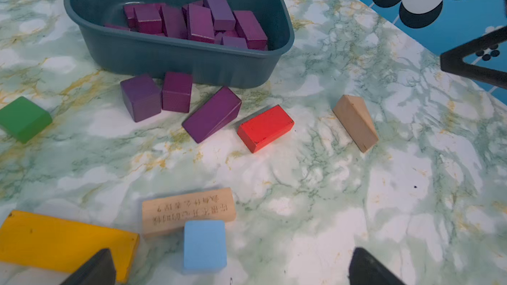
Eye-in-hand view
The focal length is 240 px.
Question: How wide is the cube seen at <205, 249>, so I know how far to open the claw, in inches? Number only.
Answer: 1.2

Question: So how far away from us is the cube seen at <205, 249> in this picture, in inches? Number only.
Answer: 6.8

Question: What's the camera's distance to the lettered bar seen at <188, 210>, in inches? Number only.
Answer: 7.8

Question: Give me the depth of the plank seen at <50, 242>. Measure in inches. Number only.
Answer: 6.5

